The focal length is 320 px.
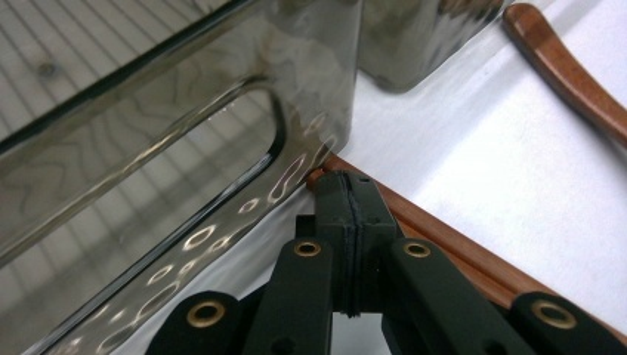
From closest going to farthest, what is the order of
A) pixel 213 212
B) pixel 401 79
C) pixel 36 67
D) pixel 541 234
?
pixel 213 212
pixel 541 234
pixel 401 79
pixel 36 67

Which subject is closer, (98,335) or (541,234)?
(98,335)

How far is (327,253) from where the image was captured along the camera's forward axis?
6.6cm

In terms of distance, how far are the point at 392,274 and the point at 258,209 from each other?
0.055 meters

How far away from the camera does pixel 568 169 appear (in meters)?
0.119

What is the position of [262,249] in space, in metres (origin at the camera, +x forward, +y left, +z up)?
(0.112, 0.018, -0.025)

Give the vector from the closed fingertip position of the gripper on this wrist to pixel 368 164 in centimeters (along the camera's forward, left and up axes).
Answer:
(1.1, -1.2, 1.2)

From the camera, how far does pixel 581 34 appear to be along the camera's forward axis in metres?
0.148

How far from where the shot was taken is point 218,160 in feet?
0.409

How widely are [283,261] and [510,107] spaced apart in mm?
120

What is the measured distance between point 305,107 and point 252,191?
0.096ft

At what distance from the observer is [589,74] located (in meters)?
0.130

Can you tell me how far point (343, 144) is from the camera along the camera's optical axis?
0.125 meters

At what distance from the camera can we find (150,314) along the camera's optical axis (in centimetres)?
10.2

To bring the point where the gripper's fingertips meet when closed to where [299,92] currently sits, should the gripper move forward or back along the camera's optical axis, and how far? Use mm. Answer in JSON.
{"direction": "back", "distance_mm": 36}

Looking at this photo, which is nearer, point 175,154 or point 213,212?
point 213,212

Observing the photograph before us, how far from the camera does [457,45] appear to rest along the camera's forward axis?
0.140 metres

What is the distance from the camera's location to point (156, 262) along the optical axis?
0.265ft

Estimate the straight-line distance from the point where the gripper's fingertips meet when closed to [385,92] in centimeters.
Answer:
5.5

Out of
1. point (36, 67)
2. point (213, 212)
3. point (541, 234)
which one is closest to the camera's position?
point (213, 212)

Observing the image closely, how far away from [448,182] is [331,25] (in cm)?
7.7

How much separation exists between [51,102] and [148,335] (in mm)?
115

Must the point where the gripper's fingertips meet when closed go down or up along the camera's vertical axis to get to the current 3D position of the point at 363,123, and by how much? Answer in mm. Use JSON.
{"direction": "up", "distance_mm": 30}

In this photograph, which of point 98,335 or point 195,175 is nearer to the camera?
point 98,335

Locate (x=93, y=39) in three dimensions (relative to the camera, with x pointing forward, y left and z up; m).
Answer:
(0.161, 0.111, 0.070)

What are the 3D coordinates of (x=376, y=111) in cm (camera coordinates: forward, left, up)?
(13.5, -2.6, 2.8)
